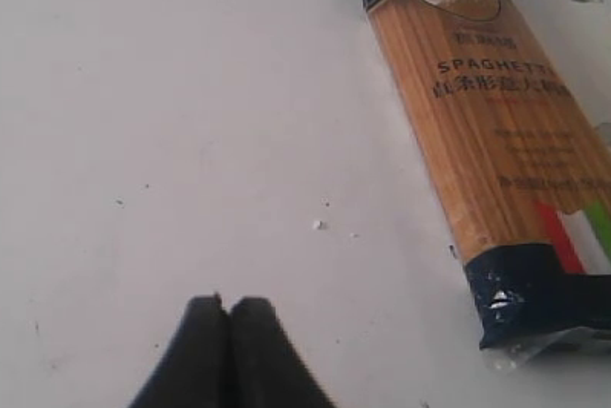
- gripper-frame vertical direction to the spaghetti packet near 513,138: down
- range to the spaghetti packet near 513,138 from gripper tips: 10.9 inches
